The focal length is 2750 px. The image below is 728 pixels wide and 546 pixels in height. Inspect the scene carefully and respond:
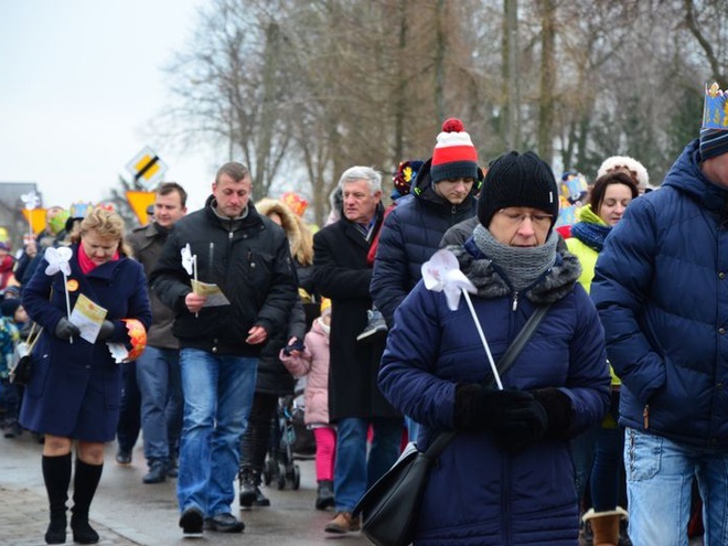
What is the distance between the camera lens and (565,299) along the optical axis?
30.0 feet

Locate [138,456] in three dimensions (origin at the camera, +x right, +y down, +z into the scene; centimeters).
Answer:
(-213, 173, 2595)

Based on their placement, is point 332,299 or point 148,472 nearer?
point 332,299

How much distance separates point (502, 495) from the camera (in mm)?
8749

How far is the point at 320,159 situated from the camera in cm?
7387

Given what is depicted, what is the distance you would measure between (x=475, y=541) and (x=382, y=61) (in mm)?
43606

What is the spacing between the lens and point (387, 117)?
53.2 m

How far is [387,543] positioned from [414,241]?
695cm

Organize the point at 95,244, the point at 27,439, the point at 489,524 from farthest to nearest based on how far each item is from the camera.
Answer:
the point at 27,439
the point at 95,244
the point at 489,524

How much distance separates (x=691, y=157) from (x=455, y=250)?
1.84 m

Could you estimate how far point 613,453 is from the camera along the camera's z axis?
51.0 feet

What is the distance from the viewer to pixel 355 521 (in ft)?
57.0

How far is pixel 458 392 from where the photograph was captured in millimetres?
8664

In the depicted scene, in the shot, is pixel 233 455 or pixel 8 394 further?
pixel 8 394

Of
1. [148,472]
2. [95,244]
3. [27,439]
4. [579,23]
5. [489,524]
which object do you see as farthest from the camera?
[579,23]

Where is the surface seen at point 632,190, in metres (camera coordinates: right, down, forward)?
(1.54, -0.47, 15.78)

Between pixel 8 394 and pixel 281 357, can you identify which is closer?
pixel 281 357

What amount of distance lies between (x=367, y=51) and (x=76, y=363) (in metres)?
36.4

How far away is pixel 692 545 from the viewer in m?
16.0

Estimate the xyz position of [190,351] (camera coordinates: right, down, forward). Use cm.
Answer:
(-106, 48, 1683)

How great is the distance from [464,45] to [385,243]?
1438 inches

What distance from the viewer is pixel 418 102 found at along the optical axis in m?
52.4

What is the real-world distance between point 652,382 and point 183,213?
13.5 metres
